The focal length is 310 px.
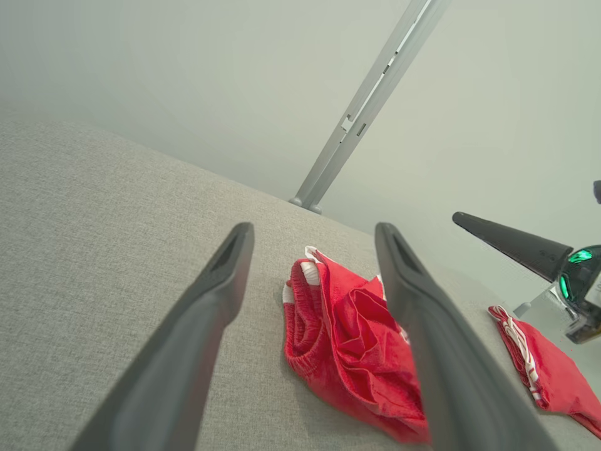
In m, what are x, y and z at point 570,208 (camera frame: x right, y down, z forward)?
(0.846, -0.052, 0.919)

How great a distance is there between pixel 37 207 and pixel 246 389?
0.244 metres

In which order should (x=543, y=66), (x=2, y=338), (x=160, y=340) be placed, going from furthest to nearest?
(x=543, y=66) > (x=2, y=338) > (x=160, y=340)

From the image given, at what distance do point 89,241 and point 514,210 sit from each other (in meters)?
1.069

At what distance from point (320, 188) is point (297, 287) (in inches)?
22.60

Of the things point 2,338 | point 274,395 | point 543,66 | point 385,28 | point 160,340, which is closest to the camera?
point 160,340

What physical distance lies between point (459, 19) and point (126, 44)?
0.702 metres

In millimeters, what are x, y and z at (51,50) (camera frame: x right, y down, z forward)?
(-505, -354, 579)

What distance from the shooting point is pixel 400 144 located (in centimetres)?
78.1

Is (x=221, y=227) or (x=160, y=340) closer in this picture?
(x=160, y=340)

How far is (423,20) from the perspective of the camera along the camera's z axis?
62.1cm

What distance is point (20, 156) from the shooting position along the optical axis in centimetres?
30.4

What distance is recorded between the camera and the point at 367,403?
8.42 inches

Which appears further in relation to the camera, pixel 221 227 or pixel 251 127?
pixel 251 127

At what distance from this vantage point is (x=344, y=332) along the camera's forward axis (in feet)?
0.821

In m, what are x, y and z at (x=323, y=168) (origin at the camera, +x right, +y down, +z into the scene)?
(0.063, -0.153, 0.804)

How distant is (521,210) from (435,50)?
57.9 cm

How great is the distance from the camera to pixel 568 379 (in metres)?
0.451

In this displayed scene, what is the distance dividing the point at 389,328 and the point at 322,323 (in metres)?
0.057

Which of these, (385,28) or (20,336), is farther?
(385,28)

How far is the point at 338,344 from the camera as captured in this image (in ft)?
0.788

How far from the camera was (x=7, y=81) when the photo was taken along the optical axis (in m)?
0.601

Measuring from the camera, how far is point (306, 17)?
1.941ft
